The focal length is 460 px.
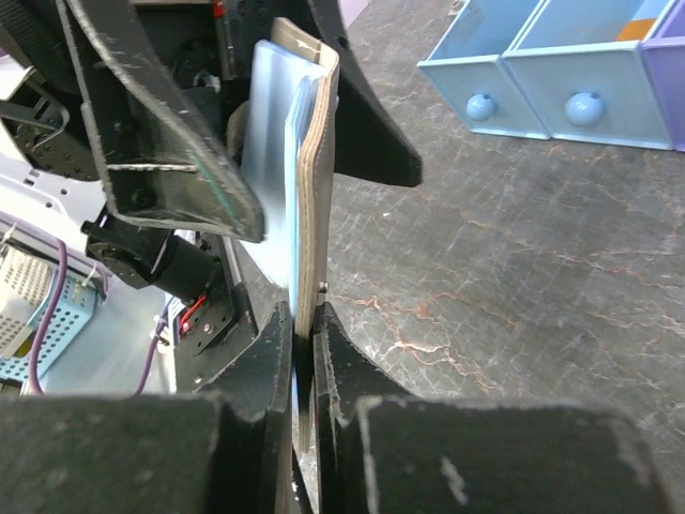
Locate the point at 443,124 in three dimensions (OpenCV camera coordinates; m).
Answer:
(0.086, -0.114, 0.405)

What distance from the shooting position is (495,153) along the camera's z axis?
34.8 centimetres

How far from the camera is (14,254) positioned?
0.744 metres

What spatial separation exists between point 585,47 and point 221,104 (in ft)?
0.587

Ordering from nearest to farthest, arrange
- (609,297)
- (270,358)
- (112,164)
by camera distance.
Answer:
(270,358)
(112,164)
(609,297)

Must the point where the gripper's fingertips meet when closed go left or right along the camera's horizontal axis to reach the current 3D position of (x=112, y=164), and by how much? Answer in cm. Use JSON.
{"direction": "left", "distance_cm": 7.9}

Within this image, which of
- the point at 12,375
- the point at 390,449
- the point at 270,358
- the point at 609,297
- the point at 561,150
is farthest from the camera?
the point at 12,375

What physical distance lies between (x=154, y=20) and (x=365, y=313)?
0.239 metres

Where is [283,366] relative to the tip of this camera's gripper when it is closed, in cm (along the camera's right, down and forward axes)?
(0.0, 0.5, -5.7)

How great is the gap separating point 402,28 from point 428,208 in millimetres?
294

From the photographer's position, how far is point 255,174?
6.85 inches

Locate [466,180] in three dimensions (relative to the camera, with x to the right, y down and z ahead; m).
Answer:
(0.092, -0.057, 0.354)

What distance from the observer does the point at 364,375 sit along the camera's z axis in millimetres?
87

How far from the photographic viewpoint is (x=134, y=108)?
17.7 centimetres

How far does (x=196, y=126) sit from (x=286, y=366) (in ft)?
0.318

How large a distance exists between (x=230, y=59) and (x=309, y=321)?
147 millimetres

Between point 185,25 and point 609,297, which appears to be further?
point 609,297

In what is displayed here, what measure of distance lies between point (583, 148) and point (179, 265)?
38.7 centimetres

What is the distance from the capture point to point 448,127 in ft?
1.309

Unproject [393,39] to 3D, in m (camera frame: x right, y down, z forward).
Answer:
(0.059, -0.257, 0.550)

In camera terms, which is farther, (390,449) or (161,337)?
(161,337)

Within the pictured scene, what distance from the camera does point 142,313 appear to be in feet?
2.085

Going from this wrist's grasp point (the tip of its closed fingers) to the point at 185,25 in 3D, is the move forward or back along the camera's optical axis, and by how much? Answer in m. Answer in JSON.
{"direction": "forward", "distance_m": 0.047}

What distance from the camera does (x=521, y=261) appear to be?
28.9 centimetres

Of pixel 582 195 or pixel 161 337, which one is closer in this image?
pixel 582 195

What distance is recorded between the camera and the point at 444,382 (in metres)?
0.281

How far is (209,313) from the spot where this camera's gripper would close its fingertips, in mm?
370
